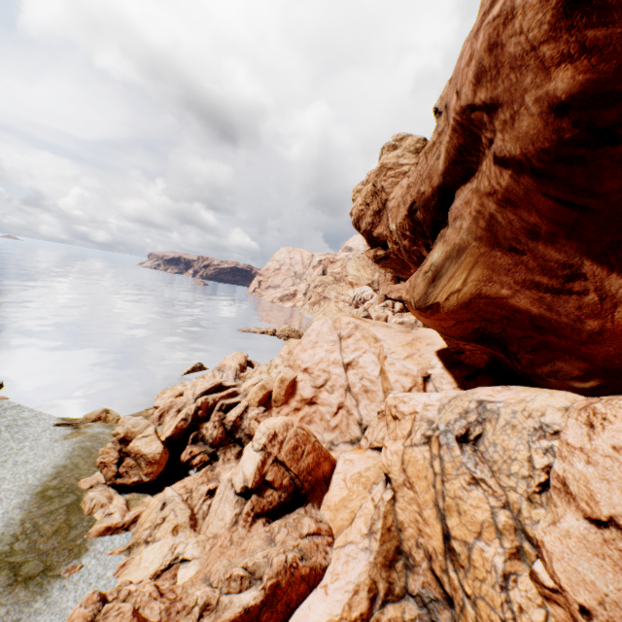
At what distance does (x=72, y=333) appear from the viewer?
137 ft

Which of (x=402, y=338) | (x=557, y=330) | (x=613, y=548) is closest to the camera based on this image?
(x=613, y=548)

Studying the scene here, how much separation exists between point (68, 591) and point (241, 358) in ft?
50.6

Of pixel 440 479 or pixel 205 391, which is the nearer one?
pixel 440 479

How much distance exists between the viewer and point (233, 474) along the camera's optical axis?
13344mm

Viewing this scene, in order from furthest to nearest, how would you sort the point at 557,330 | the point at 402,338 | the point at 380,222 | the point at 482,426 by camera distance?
the point at 380,222 > the point at 402,338 > the point at 482,426 > the point at 557,330

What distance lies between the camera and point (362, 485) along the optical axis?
43.6 feet

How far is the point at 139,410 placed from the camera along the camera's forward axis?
25250 mm

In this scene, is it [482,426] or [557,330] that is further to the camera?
[482,426]

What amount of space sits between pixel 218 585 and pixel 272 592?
1.80 metres

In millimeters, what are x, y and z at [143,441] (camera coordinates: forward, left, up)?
(16219, 8743, -6817)

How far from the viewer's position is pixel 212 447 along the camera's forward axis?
59.8ft

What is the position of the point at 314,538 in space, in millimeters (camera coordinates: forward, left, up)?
(11750, -129, -8611)

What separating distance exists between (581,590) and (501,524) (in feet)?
5.87

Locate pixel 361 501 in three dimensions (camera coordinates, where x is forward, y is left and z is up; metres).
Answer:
(12.91, -2.08, -7.89)

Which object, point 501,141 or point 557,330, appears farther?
point 557,330

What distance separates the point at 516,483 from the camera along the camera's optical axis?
26.5 feet

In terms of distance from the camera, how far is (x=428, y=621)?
9852mm

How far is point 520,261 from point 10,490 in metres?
22.1

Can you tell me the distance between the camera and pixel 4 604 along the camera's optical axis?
9.72 meters

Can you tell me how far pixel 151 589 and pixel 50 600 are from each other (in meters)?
3.68

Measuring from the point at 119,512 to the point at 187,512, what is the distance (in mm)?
3251

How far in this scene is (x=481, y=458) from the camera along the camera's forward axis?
935 centimetres
